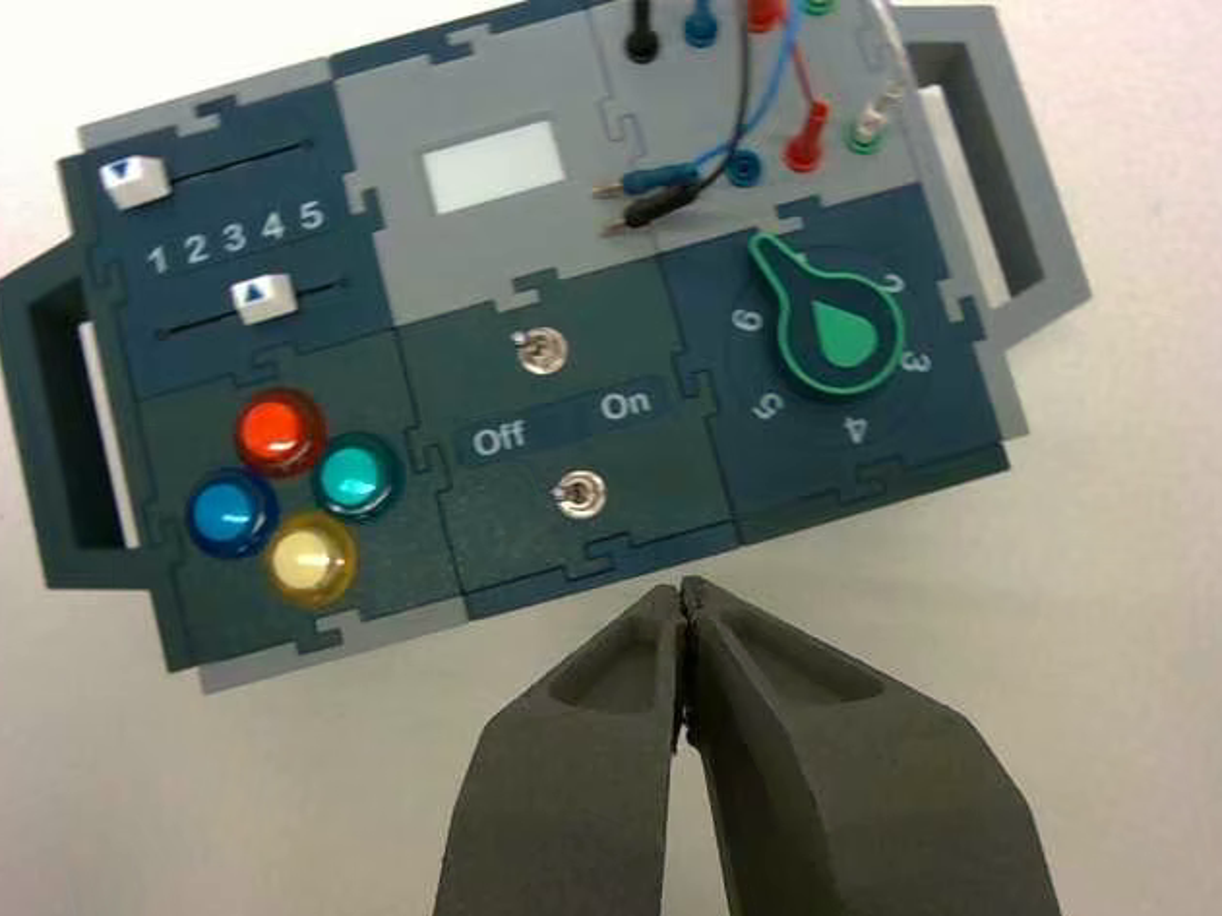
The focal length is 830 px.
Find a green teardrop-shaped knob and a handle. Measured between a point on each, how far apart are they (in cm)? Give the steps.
Green teardrop-shaped knob: at (841, 330), depth ~ 27.1 cm
Handle: at (37, 299), depth ~ 30.2 cm
Difference in the image plane ~ 28.9 cm
Depth difference = 30.2 - 27.1 = 3.1 cm
Straight-line distance = sqrt(difference in the image plane**2 + depth difference**2) = sqrt(28.9**2 + 3.1**2) = 29.1 cm
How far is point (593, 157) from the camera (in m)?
0.299
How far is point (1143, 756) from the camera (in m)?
0.360
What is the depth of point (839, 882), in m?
0.070
